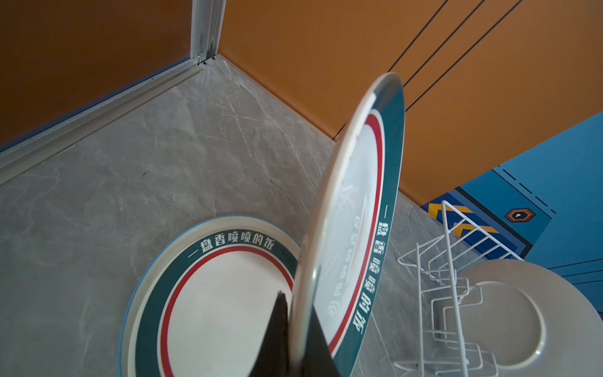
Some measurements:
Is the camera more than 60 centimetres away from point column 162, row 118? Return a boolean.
False
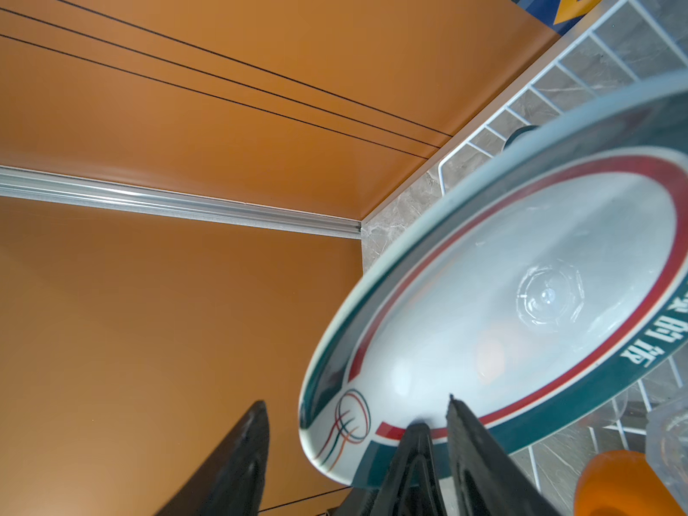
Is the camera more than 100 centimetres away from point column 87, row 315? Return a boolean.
False
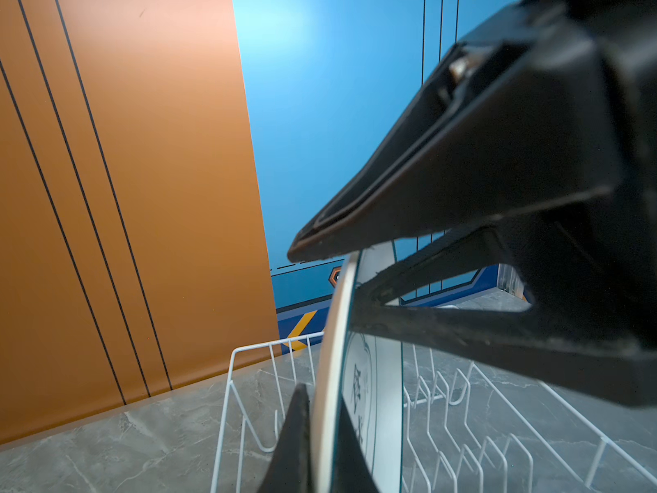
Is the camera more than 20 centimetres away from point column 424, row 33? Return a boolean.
True
